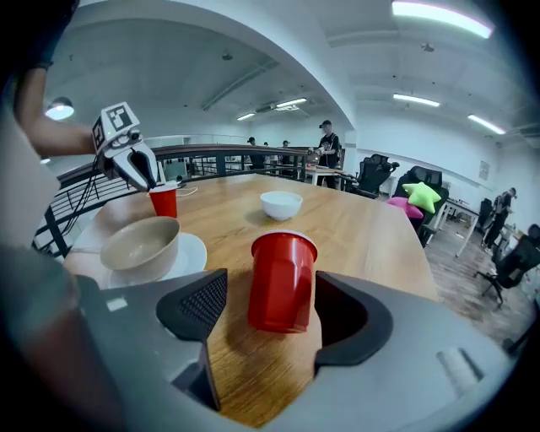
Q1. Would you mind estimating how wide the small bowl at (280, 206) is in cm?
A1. 8.1 cm

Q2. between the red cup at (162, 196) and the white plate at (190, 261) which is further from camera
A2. the red cup

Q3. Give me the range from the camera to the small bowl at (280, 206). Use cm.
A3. 25.8 cm

